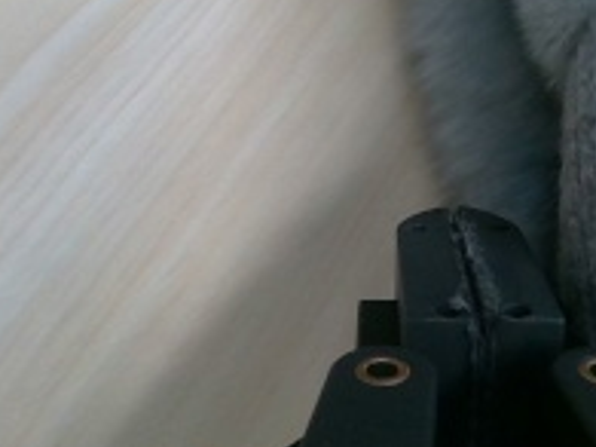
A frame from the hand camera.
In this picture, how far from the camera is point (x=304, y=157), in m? 0.144 m.
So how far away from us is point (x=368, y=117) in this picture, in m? 0.151 m.
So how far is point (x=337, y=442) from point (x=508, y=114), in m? 0.099 m.
